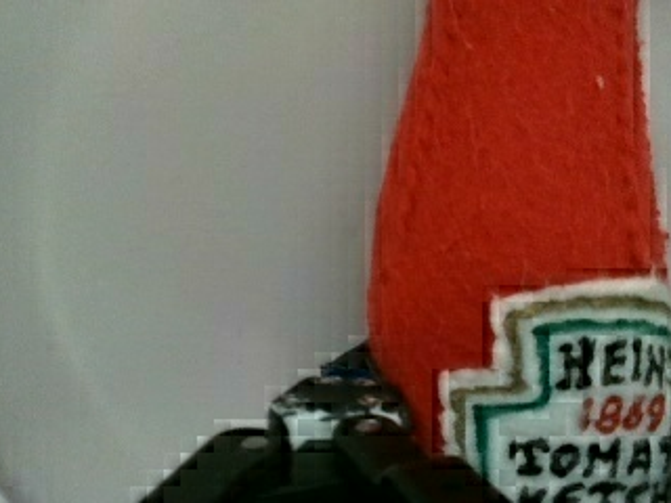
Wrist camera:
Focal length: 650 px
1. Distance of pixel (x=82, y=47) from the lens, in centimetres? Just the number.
17.0
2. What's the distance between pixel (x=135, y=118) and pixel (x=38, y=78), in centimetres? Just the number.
2.6
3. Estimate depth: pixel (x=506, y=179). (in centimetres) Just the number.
12.7
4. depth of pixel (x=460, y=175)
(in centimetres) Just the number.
12.9
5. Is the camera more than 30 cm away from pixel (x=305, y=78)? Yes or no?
No.
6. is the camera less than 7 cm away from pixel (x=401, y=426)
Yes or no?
No.
